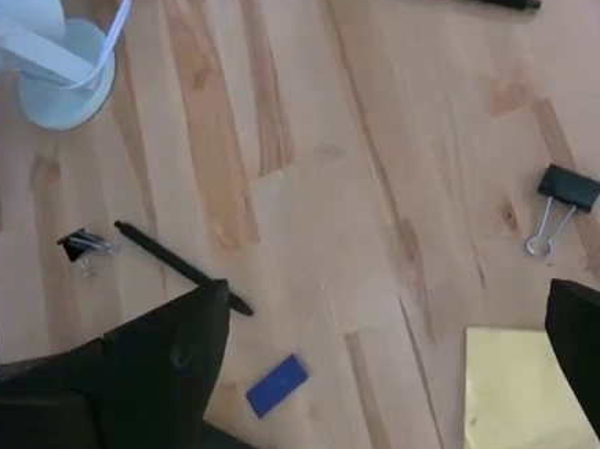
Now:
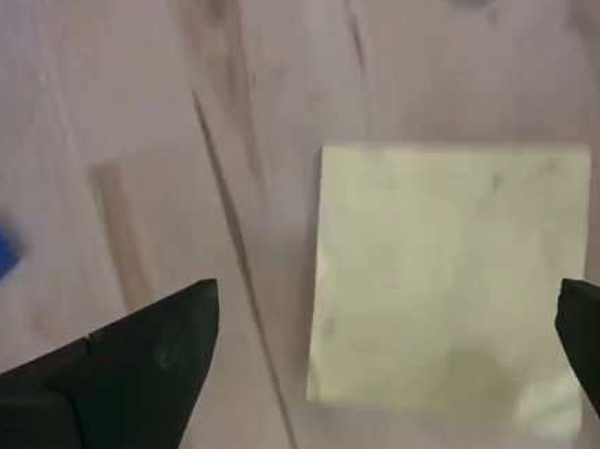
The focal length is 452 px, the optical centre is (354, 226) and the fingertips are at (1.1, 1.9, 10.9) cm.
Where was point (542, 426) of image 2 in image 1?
out of view
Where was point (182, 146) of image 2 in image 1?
[393, 326]
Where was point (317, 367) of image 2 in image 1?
[469, 442]
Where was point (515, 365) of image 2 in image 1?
[570, 447]
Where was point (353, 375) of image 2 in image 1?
[488, 447]
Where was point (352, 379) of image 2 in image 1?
out of view
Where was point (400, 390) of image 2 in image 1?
out of view
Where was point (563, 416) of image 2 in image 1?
out of view
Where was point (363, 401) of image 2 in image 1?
out of view
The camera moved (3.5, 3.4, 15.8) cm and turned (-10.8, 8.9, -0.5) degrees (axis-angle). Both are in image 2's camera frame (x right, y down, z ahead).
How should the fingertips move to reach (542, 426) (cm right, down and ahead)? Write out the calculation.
In image 1: out of view, so can't triangulate
Depth by eye ≈ 12.2 cm
Right of the camera = (x - centre x) * depth / focal length = (542 - 354) * 12.2 / 452 = 5.1 cm
Down from the camera = (y - centre y) * depth / focal length = (426 - 226) * 12.2 / 452 = 5.4 cm
Offset = (right, down, depth) - fingertips = (5.1, 5.4, 12.2) - (1.1, 1.9, 10.9) = (4.0, 3.5, 1.3) cm
If I closed now, would that point be between the fingertips? no
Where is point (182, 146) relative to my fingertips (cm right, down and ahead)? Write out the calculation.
In image 1: (393, 326)
Lens distortion: small
With the camera's turn undone = (393, 326) rotated by (10.8, -8.9, 0.5) degrees = (322, 239)
Disparity in x = 322 - 182 = 140 px
Pixels from centre = 322 - 354 = -32 px
Depth = (focal length * move right - pixels from centre * move ahead) / disparity = (452 * 3.5 - (-32) * 15.8) / 140 = (1582 - (-505.6)) / 140 = 2087.6 / 140 = 14.9 cm
Right of the camera = (x - centre x) * depth / focal length = (182 - 354) * 14.9 / 452 = -5.7 cm
Down from the camera = (y - centre y) * depth / focal length = (146 - 226) * 14.9 / 452 = -2.6 cm
Offset = (right, down, depth) - fingertips = (-5.7, -2.6, 14.9) - (1.1, 1.9, 10.9) = (-6.8, -4.5, 4.0) cm
If I closed now, would that point be between the fingertips? no
